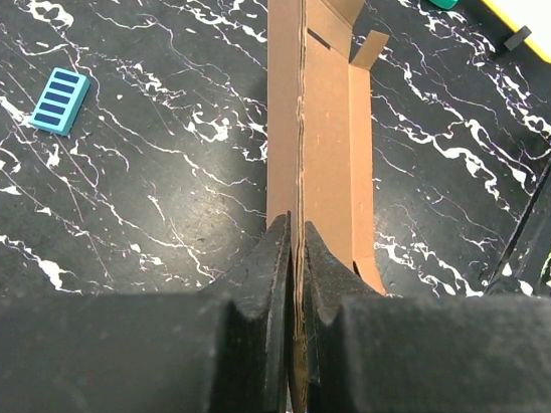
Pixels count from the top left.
<question>For the slowest grab of the small blue striped block at (64, 90), should the gripper parked at the left or right edge of the picture be used?</question>
<answer>Right.</answer>
<question>If you stood behind the camera looking the way it points, which hand would be on the side of the small blue striped block at (64, 90): right or left?</question>
<answer>Left.</answer>
